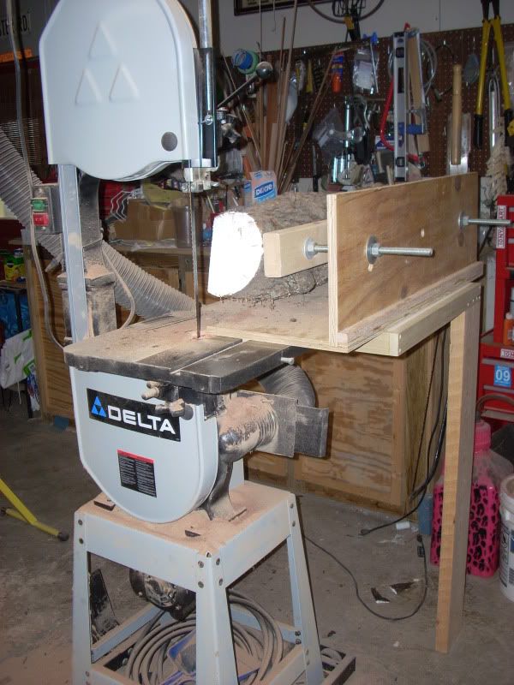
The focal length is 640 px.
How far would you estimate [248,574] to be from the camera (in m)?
2.14

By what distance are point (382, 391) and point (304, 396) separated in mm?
1034

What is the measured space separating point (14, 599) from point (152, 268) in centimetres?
138

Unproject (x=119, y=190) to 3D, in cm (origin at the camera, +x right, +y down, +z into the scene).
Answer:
(-65, -71, 301)

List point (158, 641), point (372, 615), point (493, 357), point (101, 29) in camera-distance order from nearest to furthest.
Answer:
point (101, 29) < point (158, 641) < point (372, 615) < point (493, 357)

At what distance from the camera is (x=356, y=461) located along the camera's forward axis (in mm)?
2393

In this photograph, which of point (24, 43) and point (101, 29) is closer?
point (101, 29)

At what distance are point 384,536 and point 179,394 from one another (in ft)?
4.96

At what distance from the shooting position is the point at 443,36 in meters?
2.51

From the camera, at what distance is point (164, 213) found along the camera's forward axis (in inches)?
112

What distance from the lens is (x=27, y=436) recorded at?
3264 millimetres

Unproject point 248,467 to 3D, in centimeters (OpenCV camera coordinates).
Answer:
(-4, 53, 271)

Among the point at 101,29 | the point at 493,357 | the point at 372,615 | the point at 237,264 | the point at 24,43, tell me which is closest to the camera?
the point at 101,29

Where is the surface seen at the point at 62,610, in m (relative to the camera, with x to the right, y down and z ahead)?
(-0.60, 0.83, 1.99)

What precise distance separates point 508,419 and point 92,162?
5.94 ft

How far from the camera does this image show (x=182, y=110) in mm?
992

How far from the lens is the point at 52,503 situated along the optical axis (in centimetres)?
261

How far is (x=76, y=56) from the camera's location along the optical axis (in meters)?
1.10

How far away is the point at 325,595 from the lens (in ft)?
6.63

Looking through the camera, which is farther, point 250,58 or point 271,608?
point 250,58

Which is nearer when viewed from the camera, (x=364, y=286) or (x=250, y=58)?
(x=364, y=286)

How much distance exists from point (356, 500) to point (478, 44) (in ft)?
5.93

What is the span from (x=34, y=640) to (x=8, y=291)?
2103mm
